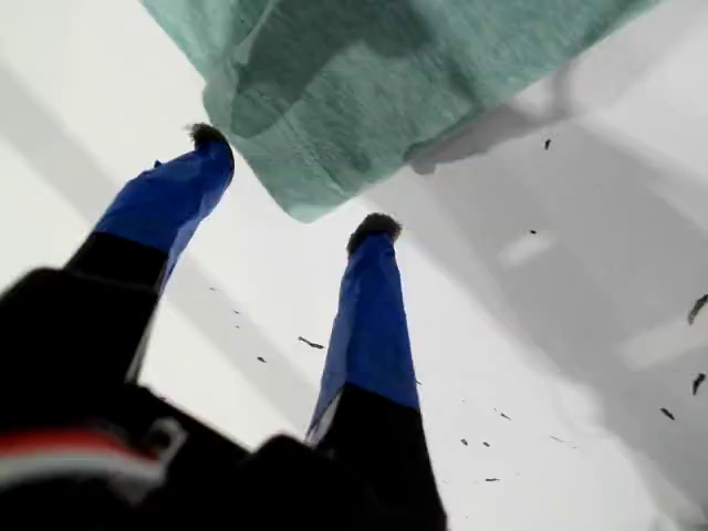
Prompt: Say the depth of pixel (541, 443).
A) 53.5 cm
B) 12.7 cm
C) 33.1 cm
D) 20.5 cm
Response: D) 20.5 cm

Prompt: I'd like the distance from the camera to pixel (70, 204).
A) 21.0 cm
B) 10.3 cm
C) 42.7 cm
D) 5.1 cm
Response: A) 21.0 cm

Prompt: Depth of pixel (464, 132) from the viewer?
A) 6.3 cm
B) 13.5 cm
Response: B) 13.5 cm

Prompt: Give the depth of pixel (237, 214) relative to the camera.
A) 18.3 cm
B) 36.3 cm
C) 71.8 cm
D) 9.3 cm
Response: A) 18.3 cm

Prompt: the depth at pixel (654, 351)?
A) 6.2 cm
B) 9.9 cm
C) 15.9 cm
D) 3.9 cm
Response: C) 15.9 cm

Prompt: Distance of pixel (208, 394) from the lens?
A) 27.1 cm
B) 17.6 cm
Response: A) 27.1 cm

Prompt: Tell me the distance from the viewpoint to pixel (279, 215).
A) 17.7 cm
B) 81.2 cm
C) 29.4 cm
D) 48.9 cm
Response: A) 17.7 cm

